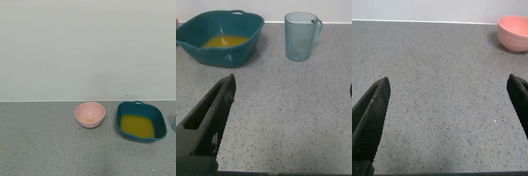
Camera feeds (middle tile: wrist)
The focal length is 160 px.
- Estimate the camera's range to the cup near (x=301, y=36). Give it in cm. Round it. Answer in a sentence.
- Along the camera's viewing axis, the cup near (x=301, y=36) is 39 centimeters out.
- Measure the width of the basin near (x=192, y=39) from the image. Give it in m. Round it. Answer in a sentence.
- In reality, the basin near (x=192, y=39) is 0.21 meters wide.
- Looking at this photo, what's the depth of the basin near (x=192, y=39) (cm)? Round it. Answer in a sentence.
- The basin near (x=192, y=39) has a depth from the camera of 45 centimeters.
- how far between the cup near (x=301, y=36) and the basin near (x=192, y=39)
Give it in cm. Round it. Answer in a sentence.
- The cup near (x=301, y=36) and the basin near (x=192, y=39) are 31 centimeters apart.
